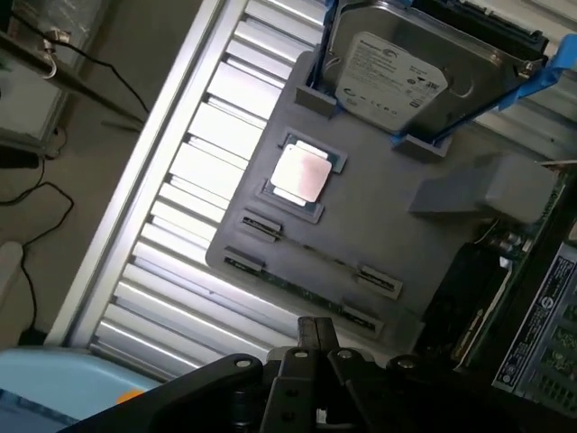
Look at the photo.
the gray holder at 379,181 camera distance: 0.309 m.
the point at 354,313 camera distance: 0.292 m.
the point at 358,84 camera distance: 0.247 m.
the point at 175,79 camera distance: 0.313 m.
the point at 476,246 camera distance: 0.266 m.
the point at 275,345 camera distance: 0.319 m.
